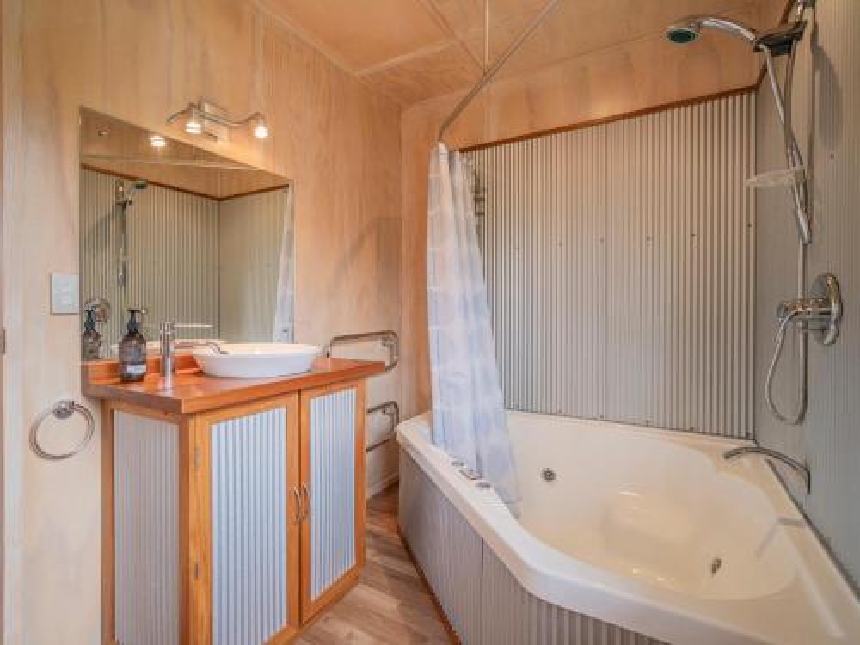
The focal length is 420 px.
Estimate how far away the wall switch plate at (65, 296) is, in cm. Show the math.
Edge pixels: (65, 273), (65, 315)
Physical span ≈ 12.4 cm
Span in the image = 315 − 273 = 42 px
Depth = focal length × physical span ÷ span in the image = 420 × 12.4 ÷ 42 = 124.0 cm
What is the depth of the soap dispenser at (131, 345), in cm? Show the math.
Edge pixels: (133, 308), (132, 382)
Physical span ≈ 23.4 cm
Span in the image = √((133 − 132)² + (382 − 308)²) = 74 px
Depth = focal length × physical span ÷ span in the image = 420 × 23.4 ÷ 74 = 132.8 cm
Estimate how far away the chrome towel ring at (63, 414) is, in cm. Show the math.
Edge pixels: (29, 430), (95, 430)
Physical span ≈ 19.8 cm
Span in the image = 95 − 29 = 66 px
Depth = focal length × physical span ÷ span in the image = 420 × 19.8 ÷ 66 = 126.0 cm
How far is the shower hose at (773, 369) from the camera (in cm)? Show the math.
Edge pixels: (787, 307), (786, 424)
Physical span ≈ 34.0 cm
Span in the image = √((787 − 786)² + (424 − 307)²) = 117 px
Depth = focal length × physical span ÷ span in the image = 420 × 34.0 ÷ 117 = 122.1 cm
